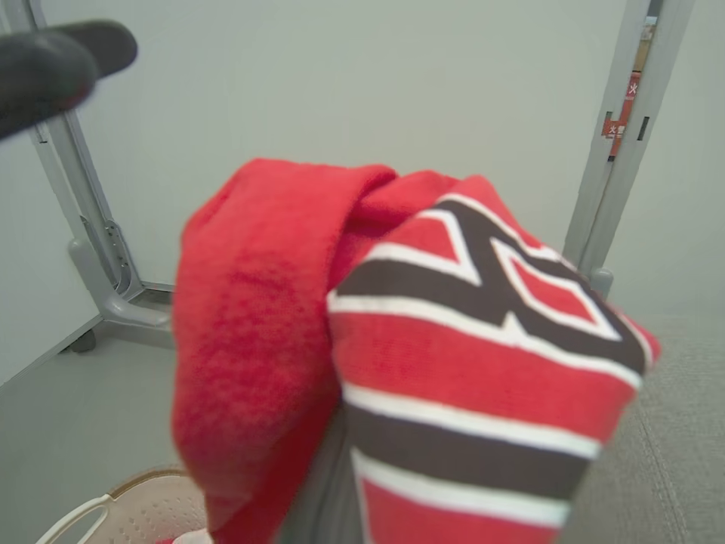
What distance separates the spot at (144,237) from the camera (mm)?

865 mm

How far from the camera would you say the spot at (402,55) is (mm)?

554 mm

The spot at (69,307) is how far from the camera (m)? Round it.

0.76 m

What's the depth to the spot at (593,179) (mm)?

568 mm

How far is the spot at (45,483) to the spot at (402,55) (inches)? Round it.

34 in

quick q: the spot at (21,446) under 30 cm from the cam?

no

